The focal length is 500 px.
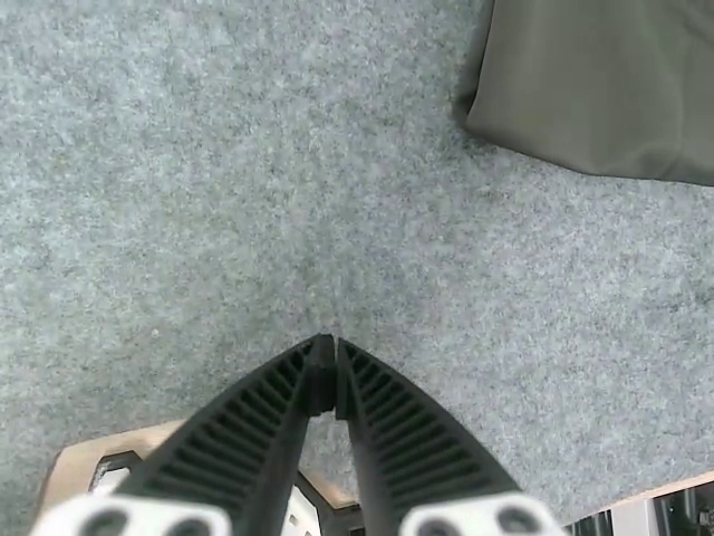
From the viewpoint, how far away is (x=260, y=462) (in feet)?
0.298

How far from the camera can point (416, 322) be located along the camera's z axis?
237 mm

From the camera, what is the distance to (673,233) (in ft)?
0.834

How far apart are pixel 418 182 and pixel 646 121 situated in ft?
0.353

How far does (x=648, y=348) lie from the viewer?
25.7 centimetres

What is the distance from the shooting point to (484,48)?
0.231m

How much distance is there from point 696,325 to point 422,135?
0.173 m

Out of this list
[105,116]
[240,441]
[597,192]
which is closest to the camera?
[240,441]

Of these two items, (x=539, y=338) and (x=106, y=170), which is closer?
(x=106, y=170)

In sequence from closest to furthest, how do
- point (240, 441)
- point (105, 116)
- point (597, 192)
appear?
1. point (240, 441)
2. point (105, 116)
3. point (597, 192)

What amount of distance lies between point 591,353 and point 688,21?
0.537 feet

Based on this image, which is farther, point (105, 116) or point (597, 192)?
point (597, 192)

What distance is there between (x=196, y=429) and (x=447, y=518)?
0.162 feet

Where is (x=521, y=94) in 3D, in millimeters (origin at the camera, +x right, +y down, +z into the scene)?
(67, -75, 216)

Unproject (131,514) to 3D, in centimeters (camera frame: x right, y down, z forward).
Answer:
(-3.4, 3.6, 7.3)

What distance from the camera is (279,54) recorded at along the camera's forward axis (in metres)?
0.219

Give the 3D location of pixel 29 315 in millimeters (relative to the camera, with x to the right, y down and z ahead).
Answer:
(-141, 20, 212)

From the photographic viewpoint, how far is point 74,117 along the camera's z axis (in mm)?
209

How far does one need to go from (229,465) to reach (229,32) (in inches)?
7.40

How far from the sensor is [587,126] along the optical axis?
0.228 meters

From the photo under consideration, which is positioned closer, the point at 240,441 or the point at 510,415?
the point at 240,441

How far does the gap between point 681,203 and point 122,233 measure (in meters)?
0.265

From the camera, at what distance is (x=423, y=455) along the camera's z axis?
0.304 feet
